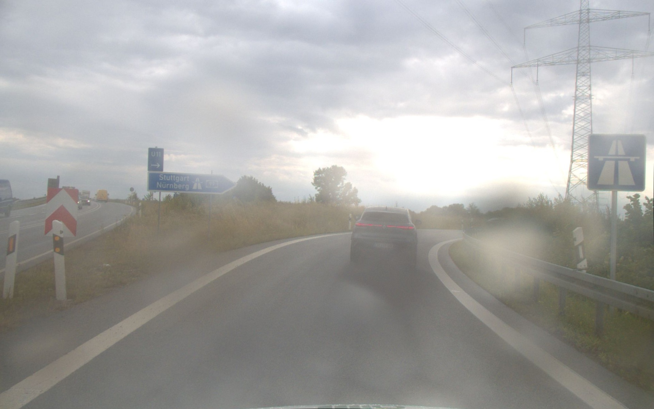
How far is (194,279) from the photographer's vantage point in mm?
9964

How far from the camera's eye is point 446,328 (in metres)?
7.11

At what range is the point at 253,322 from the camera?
677 cm

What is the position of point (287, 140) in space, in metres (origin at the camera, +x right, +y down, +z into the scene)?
(-1.86, -2.39, 22.64)

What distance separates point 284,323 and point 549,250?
4.09 meters

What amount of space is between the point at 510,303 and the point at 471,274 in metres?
4.00

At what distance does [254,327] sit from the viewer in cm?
662

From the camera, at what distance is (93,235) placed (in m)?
9.11

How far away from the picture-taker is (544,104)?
8.65 metres

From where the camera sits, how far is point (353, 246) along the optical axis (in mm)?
13592

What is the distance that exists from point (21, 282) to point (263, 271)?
179 inches

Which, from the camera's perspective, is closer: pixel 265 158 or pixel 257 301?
pixel 257 301

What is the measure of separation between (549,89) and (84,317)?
24.6ft

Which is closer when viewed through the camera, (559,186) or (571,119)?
(559,186)

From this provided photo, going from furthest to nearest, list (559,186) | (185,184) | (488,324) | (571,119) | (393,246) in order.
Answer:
(185,184), (393,246), (571,119), (559,186), (488,324)

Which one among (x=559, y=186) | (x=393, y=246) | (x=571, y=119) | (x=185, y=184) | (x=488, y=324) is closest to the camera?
(x=488, y=324)

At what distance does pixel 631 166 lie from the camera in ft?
27.6

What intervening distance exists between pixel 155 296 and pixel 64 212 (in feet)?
6.93

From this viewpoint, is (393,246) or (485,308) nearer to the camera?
(485,308)

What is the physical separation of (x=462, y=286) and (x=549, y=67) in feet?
15.3

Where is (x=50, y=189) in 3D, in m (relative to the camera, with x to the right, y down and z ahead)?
(-4.58, -0.18, 8.94)

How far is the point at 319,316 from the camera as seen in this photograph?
25.0 ft

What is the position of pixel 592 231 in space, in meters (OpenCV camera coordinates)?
(4.13, 0.47, 8.73)
